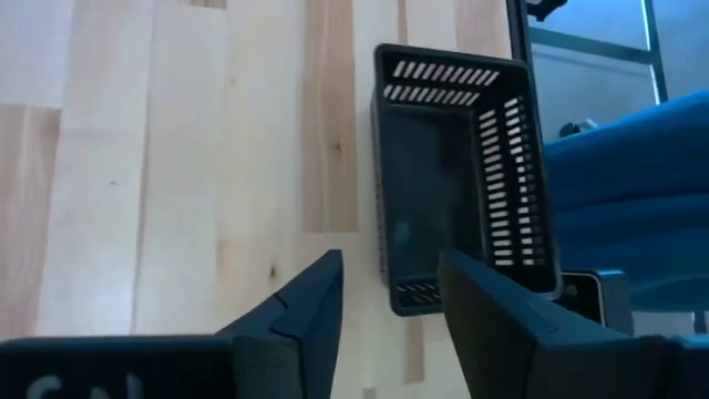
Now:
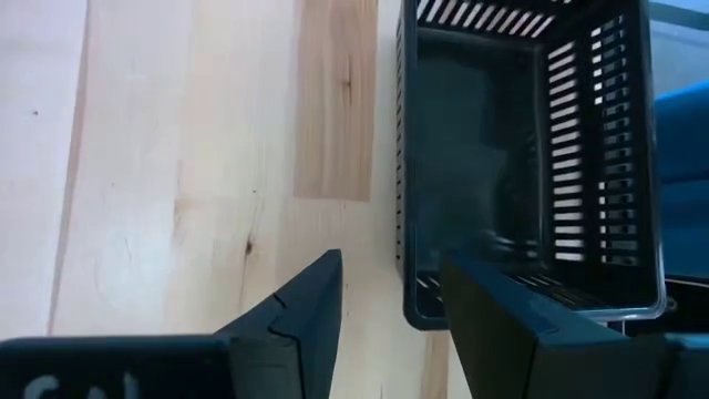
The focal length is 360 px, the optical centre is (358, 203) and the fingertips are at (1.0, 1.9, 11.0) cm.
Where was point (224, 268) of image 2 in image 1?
[255, 288]
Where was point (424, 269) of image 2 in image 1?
[401, 279]
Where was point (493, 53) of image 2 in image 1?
[440, 117]
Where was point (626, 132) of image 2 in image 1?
[530, 174]
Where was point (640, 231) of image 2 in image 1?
[544, 240]
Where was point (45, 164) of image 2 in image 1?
[122, 219]
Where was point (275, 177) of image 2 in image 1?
[289, 219]
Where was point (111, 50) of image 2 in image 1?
[166, 132]
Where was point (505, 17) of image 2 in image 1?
[446, 94]
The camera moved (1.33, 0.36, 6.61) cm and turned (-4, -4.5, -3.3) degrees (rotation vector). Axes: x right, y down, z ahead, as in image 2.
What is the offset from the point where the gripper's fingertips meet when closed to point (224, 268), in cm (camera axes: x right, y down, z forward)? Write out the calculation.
Same point in image 1: (255, 288)
Lens distortion: small
With the camera's turn undone = (255, 288) rotated by (4, 4.5, 3.3) degrees = (282, 255)
Parallax in x = 282 − 224 = 58 px
Pixels from centre = 282 − 358 = -76 px
Depth = (focal length × move right − pixels from centre × move ahead) / parallax = (360 × 1.33 − (-76) × 6.61) / 58 = (478.8 − (-502.36)) / 58 = 981.16 / 58 = 16.9 cm
Right of the camera = (x − centre x) × depth / focal length = (224 − 358) × 16.9 / 360 = -6.3 cm
Down from the camera = (y − centre y) × depth / focal length = (268 − 203) × 16.9 / 360 = 3.1 cm
From the fingertips = (right, down, depth) − fingertips = (-6.3, 3.1, 16.9) − (1.0, 1.9, 11.0) = (-7.3, 1.2, 5.9) cm
Between the fingers? no
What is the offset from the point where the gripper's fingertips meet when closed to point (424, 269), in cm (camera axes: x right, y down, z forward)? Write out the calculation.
Same point in image 1: (401, 279)
Lens distortion: small
With the camera's turn undone = (401, 279) rotated by (4, 4.5, 3.3) degrees = (426, 257)
Parallax in y = 257 − 269 = -12 px
Pixels from centre = 257 − 203 = 54 px
Depth = (focal length × move down − pixels from centre × move ahead) / parallax = (360 × 0.36 − 54 × 6.61) / (-12) = (129.6 − 356.94) / (-12) = -227.34 / (-12) = 18.9 cm
Right of the camera = (x − centre x) × depth / focal length = (424 − 358) × 18.9 / 360 = 3.5 cm
Down from the camera = (y − centre y) × depth / focal length = (269 − 203) × 18.9 / 360 = 3.5 cm
From the fingertips = (right, down, depth) − fingertips = (3.5, 3.5, 18.9) − (1.0, 1.9, 11.0) = (2.5, 1.6, 7.9) cm
Between the fingers? no
